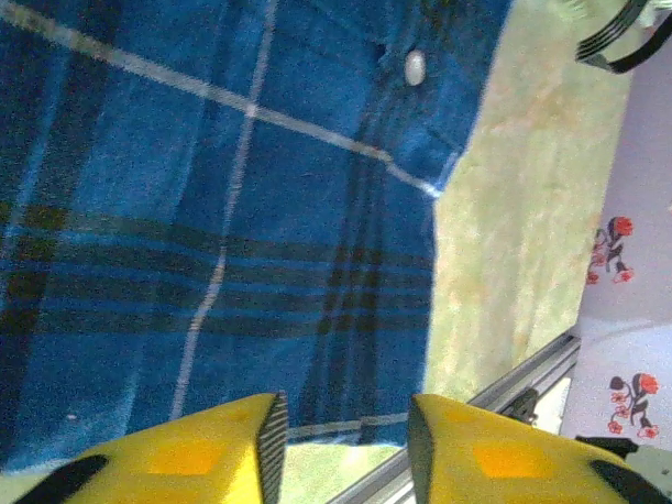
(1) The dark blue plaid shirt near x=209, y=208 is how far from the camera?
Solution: Estimated at 13.6cm.
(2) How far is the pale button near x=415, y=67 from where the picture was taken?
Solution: Looks like 17.2cm.
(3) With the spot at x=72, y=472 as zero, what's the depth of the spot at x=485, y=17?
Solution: 14.2cm, approximately.
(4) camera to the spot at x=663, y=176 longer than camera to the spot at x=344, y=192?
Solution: Yes
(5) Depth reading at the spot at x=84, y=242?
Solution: Roughly 12.2cm from the viewpoint.
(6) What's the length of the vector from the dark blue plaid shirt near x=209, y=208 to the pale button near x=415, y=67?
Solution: Around 10.0cm, point to point.
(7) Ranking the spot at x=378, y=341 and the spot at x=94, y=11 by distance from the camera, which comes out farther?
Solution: The spot at x=378, y=341 is farther.
